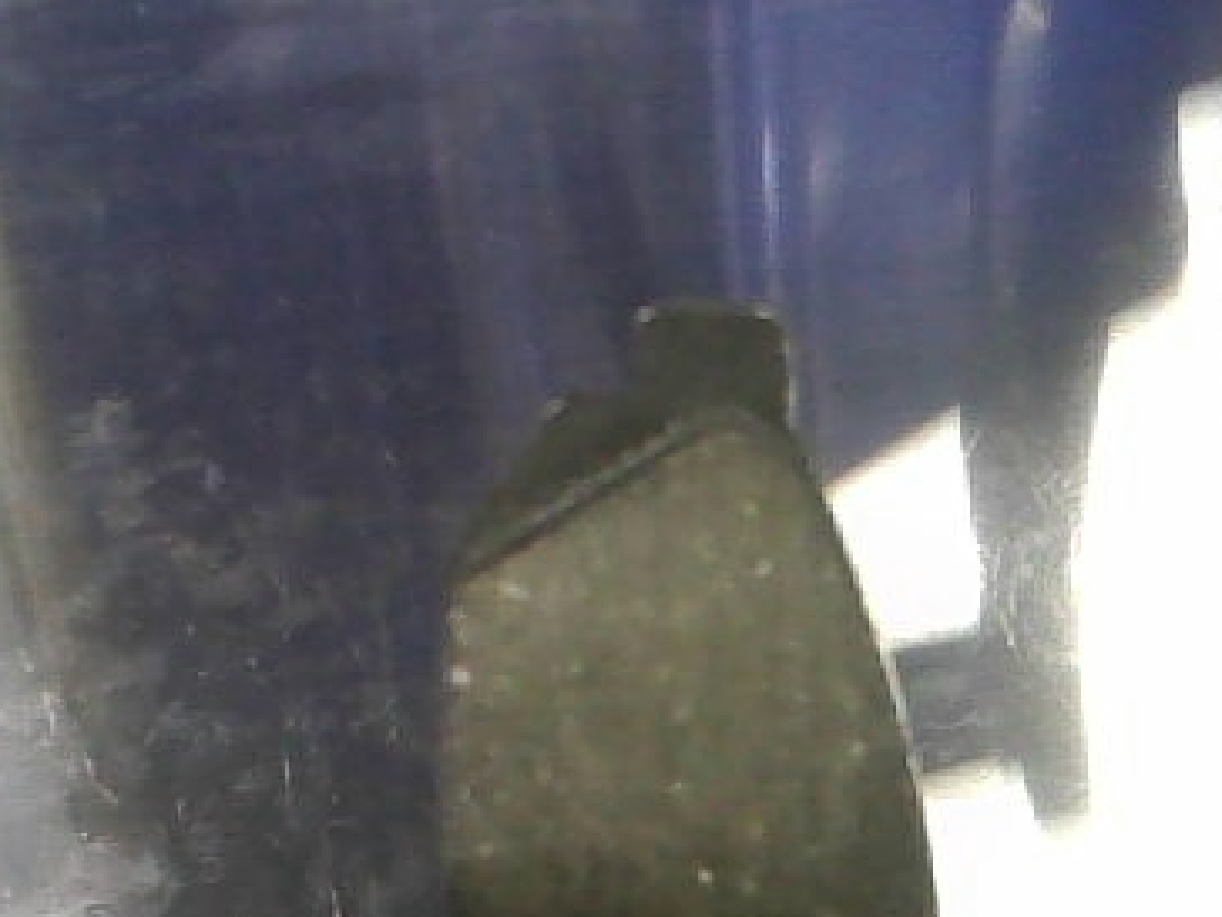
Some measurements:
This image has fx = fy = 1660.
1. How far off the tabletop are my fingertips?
About 164 millimeters
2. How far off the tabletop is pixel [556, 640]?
About 190 millimeters
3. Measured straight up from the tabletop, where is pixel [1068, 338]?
About 0 millimeters
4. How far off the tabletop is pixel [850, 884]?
About 182 millimeters
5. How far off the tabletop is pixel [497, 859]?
About 182 millimeters
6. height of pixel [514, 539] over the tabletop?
About 193 millimeters
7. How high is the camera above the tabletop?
About 282 millimeters
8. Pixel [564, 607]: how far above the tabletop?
About 191 millimeters
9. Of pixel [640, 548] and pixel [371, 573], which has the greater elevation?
Pixel [640, 548]
